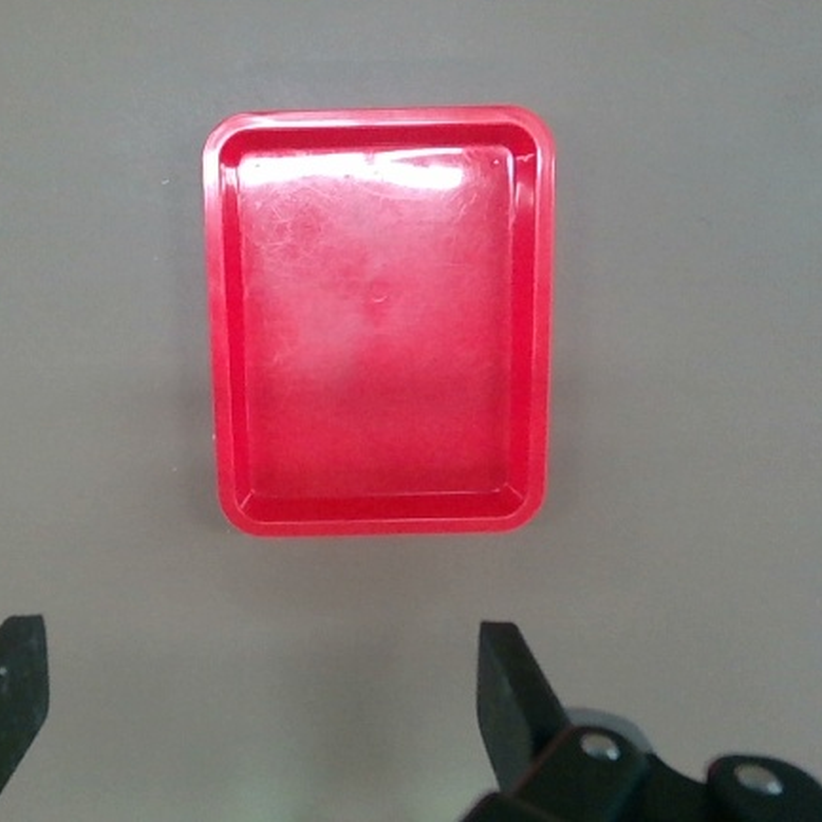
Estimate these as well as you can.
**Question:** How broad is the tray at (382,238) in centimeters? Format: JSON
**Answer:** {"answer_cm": 26.1}

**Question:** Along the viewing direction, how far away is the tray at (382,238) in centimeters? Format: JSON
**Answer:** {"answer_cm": 58.3}

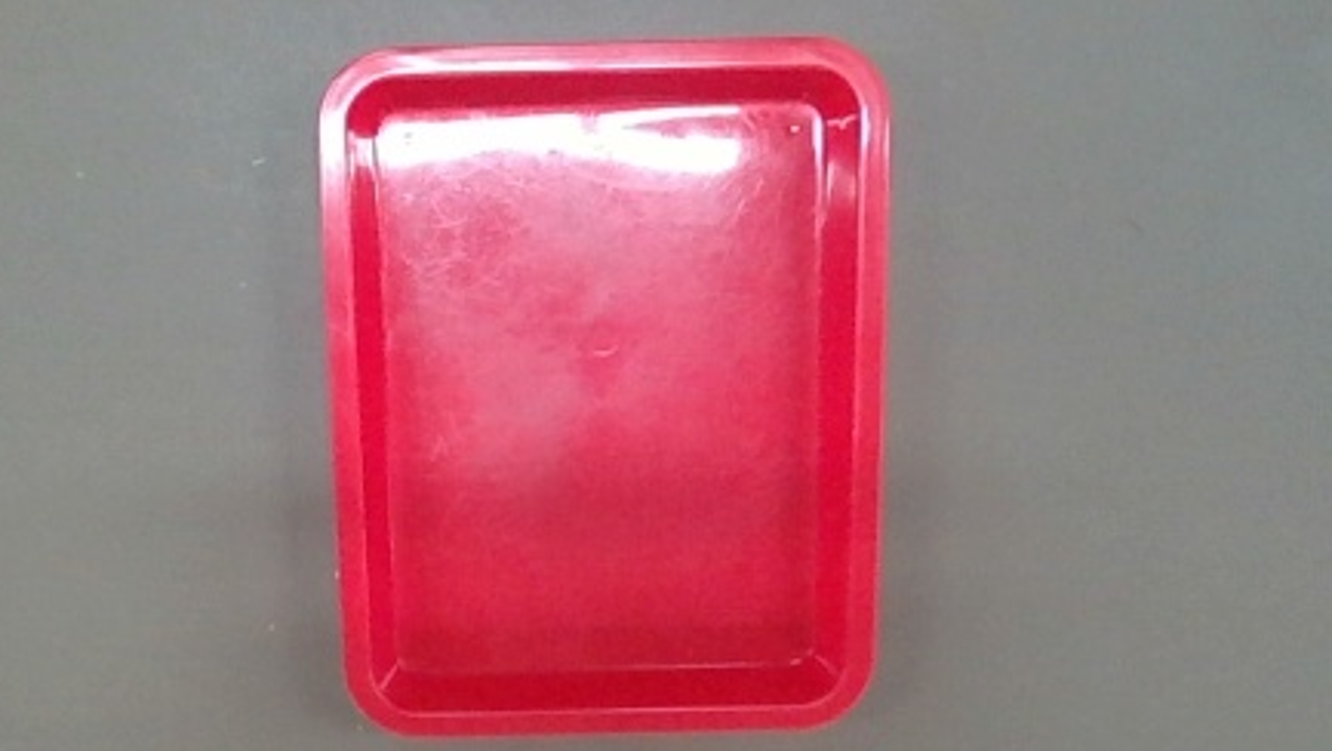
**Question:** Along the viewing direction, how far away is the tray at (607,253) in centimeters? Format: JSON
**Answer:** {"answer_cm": 58.3}

